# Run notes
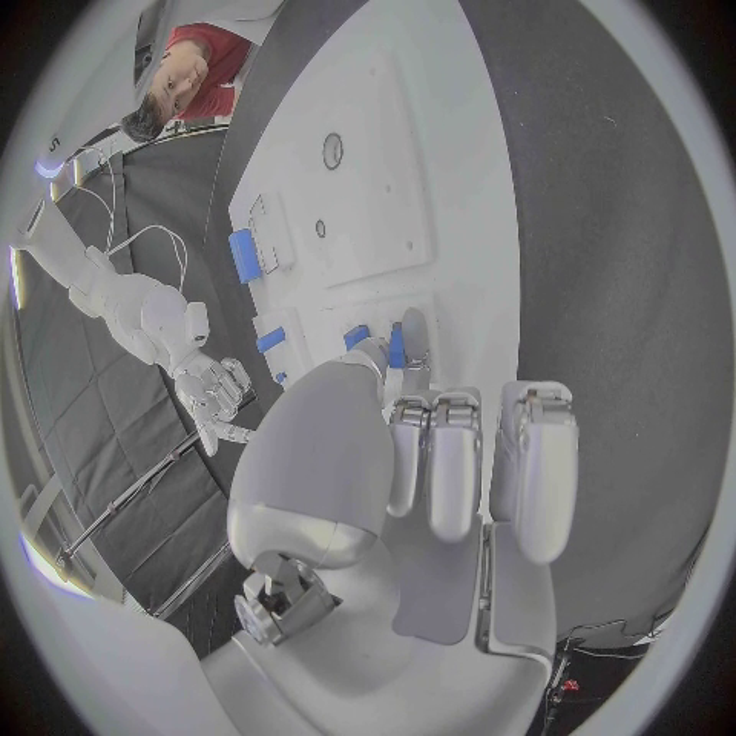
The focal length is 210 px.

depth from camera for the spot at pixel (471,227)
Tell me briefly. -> 94mm.
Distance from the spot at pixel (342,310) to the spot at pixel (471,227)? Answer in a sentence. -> It's about 115mm.
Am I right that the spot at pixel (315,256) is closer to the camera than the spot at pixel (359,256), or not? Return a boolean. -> False
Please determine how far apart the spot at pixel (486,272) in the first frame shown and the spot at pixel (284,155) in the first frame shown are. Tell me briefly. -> Just about 202mm.
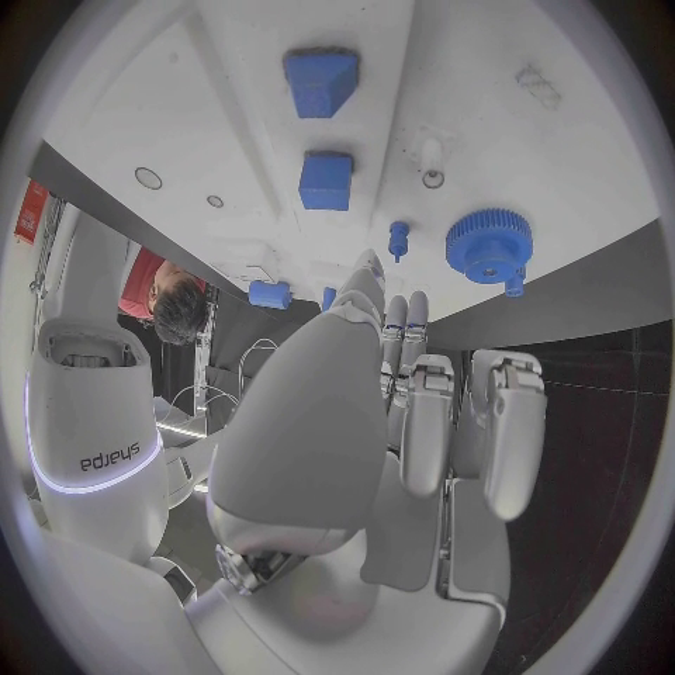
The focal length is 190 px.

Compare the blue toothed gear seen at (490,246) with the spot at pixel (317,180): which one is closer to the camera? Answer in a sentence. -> The spot at pixel (317,180) is the nearer one.
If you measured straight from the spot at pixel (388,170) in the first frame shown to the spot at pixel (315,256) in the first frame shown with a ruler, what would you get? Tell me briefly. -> approx 95mm
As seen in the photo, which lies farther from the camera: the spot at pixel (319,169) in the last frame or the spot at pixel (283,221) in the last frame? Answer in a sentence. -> It would be the spot at pixel (283,221) in the last frame.
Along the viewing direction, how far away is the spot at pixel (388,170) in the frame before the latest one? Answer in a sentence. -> The camera is 102mm from the spot at pixel (388,170) in the frame before the latest one.
